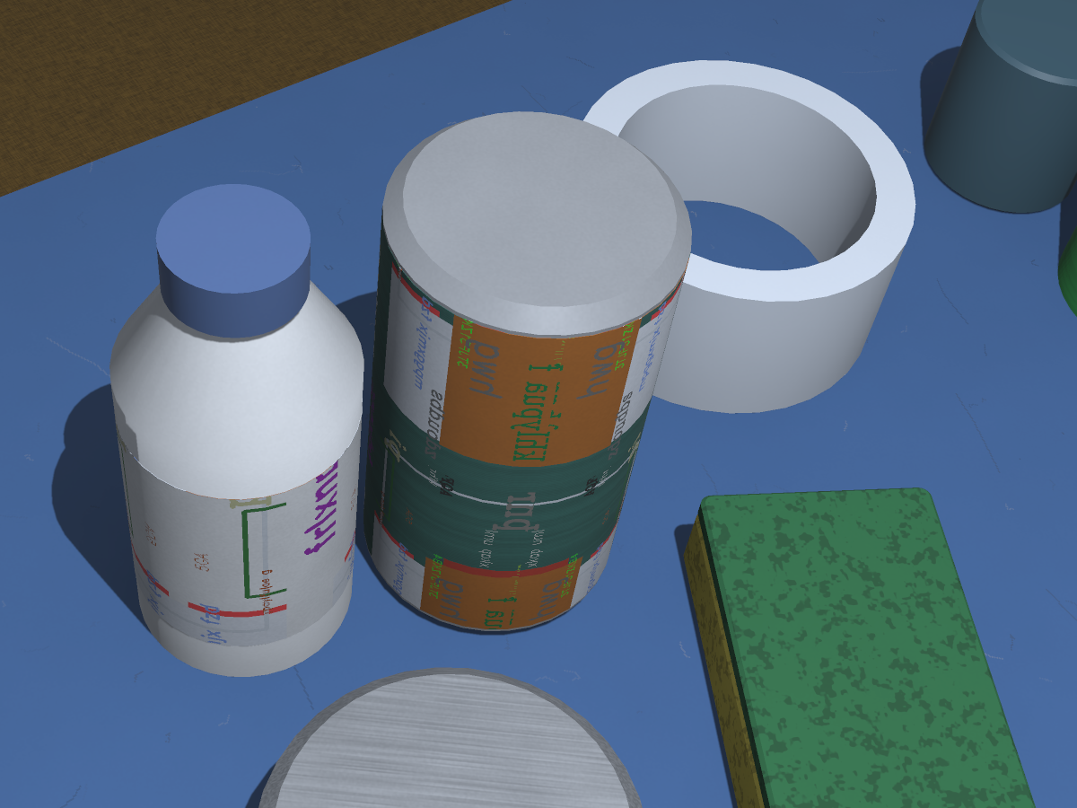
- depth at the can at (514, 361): 33.8 cm.
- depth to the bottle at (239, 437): 33.8 cm.
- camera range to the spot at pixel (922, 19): 60.8 cm.
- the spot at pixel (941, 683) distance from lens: 39.8 cm.
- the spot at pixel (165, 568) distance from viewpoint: 37.8 cm.
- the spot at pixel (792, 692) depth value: 39.2 cm.
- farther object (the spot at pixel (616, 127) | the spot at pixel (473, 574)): The spot at pixel (616, 127).
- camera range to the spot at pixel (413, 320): 34.5 cm.
